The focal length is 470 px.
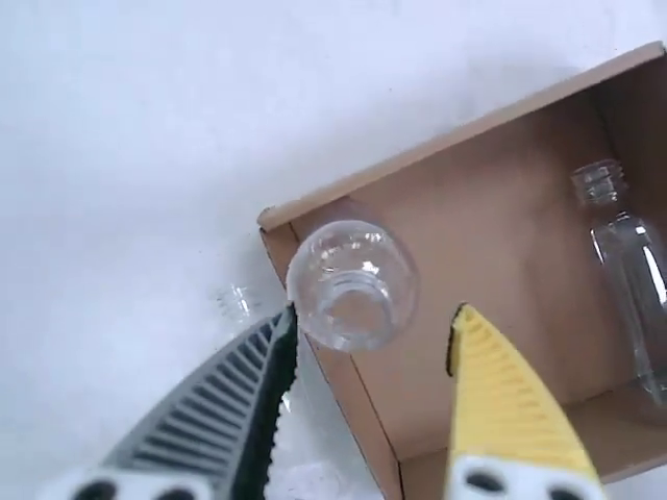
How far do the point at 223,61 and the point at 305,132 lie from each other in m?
0.047

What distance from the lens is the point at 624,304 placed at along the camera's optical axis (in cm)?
21.5

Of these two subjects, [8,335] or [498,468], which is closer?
[498,468]

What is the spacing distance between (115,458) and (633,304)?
21.7 cm

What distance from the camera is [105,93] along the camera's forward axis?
0.212 meters

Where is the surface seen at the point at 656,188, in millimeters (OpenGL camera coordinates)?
(131, 26, -191)

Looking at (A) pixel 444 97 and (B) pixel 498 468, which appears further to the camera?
(A) pixel 444 97

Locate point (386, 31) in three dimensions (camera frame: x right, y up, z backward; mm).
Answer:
(23, 95, -204)

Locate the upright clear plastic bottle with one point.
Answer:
[349,282]

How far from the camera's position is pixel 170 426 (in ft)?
0.287

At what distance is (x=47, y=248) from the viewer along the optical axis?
0.224 meters

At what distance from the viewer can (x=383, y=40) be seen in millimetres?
204

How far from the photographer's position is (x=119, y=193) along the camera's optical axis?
8.62 inches

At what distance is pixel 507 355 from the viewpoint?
10.8 centimetres

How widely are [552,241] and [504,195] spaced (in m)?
0.031

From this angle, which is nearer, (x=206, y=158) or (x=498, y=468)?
(x=498, y=468)

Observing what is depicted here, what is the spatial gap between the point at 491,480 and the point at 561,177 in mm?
172

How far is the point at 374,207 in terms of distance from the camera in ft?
0.707
